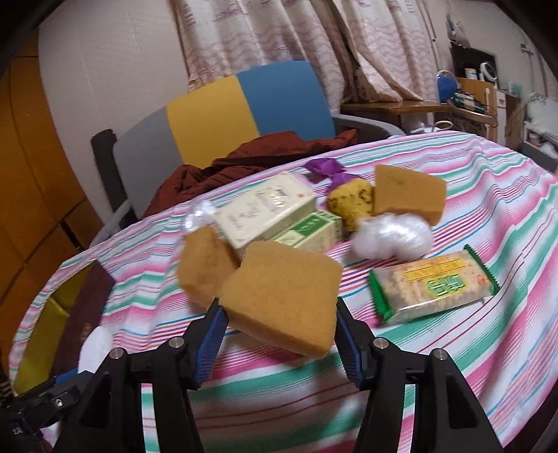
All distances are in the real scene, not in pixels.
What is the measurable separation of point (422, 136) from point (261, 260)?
576mm

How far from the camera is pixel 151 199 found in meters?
0.94

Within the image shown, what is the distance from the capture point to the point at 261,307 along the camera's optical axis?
10.3 cm

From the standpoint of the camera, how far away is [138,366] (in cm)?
6.0

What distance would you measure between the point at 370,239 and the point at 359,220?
2.3 cm

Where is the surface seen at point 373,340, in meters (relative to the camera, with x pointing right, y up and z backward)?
(0.039, -0.040, -0.076)

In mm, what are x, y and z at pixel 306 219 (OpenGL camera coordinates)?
(29, 25, -217)

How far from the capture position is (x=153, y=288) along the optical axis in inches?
10.17

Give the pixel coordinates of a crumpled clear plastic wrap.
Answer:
(391, 237)

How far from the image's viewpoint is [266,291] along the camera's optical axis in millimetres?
110

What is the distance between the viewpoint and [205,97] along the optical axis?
0.80 m

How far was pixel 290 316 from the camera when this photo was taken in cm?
9.8

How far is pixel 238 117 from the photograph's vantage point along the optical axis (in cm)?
84.8

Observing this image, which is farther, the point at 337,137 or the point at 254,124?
the point at 254,124

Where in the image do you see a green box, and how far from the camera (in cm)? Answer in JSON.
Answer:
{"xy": [310, 230], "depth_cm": 20.3}

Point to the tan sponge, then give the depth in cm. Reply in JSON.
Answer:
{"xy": [283, 296], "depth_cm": 10.7}

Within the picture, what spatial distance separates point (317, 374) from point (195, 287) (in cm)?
10.9

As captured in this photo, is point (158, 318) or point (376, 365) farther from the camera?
point (158, 318)

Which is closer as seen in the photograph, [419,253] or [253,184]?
[419,253]

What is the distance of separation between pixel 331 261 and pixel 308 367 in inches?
2.96
